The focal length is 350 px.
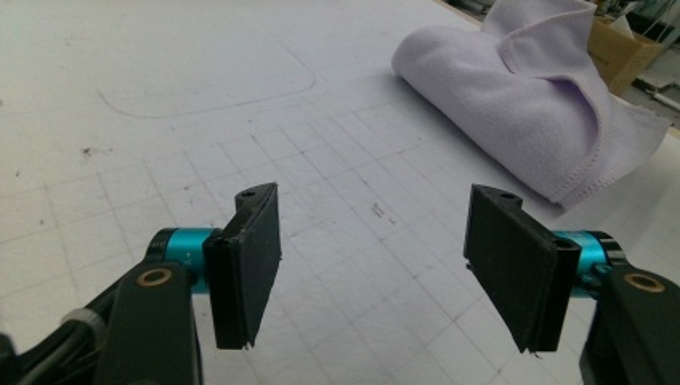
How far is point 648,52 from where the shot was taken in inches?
85.42

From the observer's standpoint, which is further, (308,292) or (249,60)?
(249,60)

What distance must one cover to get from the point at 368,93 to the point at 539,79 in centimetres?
12.3

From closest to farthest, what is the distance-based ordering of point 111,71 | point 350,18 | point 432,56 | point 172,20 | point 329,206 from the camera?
point 329,206, point 111,71, point 432,56, point 172,20, point 350,18

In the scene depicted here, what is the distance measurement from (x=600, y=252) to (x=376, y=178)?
132 millimetres

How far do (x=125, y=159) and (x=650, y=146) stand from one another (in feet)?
1.063

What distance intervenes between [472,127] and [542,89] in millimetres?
52

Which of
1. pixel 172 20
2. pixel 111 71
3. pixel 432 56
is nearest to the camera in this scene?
pixel 111 71

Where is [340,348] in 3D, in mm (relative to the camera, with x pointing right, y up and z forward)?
(1, -58, 127)

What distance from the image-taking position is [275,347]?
12.2 cm

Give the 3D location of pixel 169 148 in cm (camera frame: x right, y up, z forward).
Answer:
(-8.8, 2.2, 17.9)

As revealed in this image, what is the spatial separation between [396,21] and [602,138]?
0.957 feet

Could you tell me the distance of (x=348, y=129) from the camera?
0.755 ft

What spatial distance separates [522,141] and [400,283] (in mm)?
137

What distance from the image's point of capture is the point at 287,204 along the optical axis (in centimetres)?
17.1

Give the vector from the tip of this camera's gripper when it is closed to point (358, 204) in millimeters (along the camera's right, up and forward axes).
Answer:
(0, 0, 70)

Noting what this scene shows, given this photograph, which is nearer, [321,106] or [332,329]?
[332,329]

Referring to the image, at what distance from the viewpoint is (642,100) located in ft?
7.988

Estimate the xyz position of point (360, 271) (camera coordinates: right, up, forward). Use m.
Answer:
(0.009, -0.036, 0.153)

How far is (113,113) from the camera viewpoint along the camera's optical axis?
0.189 meters

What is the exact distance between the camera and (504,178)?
0.233 m

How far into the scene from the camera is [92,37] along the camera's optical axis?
0.778ft

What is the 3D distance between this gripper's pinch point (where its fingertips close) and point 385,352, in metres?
0.057

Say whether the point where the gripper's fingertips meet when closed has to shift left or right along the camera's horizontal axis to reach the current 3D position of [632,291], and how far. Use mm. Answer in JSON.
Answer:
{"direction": "right", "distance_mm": 40}

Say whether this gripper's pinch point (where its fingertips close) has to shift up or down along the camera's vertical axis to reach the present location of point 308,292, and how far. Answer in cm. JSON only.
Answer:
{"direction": "down", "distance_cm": 3.4}

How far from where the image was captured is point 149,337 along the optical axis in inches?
1.99

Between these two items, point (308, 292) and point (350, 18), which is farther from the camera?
point (350, 18)
